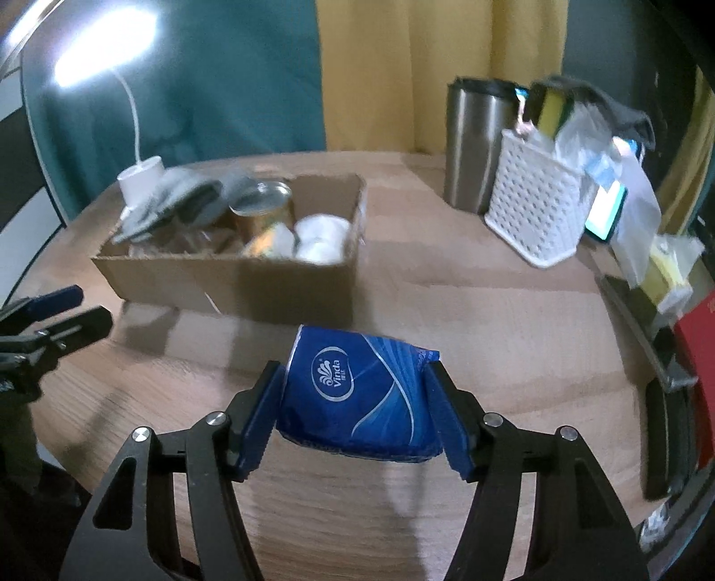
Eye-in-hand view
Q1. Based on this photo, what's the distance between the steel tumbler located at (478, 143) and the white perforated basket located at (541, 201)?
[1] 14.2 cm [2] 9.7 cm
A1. [2]

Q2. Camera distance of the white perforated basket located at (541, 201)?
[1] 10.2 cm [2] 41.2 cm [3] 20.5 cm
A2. [3]

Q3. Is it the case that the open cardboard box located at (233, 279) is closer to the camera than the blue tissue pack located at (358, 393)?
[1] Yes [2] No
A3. [2]

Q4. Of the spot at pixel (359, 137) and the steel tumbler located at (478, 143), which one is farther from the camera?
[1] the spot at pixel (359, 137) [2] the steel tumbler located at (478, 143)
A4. [1]

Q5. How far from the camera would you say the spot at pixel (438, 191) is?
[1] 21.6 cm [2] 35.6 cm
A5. [2]

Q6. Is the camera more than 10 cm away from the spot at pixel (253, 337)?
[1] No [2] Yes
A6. [2]

